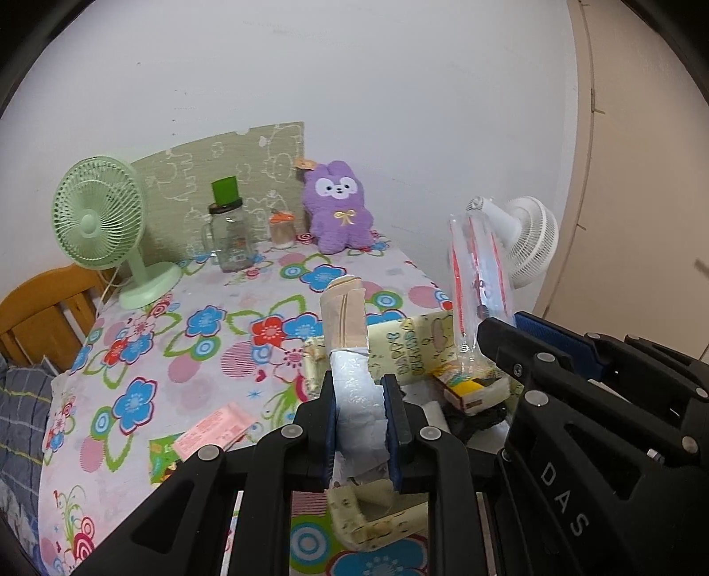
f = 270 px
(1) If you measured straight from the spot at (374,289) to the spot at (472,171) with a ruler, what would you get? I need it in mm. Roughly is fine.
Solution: 558
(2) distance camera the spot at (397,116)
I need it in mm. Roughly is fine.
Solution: 551
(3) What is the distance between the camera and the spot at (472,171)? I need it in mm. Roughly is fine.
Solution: 696
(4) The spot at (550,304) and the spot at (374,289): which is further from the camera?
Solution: spot at (550,304)
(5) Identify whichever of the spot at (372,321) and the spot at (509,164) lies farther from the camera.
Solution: spot at (509,164)
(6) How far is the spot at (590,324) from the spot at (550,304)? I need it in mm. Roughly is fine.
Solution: 254
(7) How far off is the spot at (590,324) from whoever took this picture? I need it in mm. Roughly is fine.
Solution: 826
